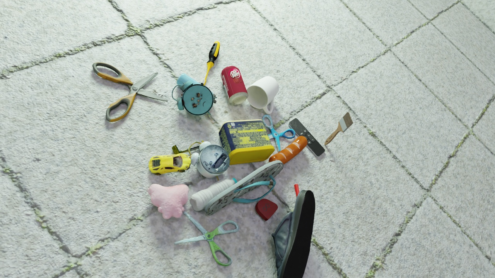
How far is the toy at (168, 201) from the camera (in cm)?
85.7
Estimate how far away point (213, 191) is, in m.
0.893
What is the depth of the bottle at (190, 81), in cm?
106.0
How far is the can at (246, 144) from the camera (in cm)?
101.4
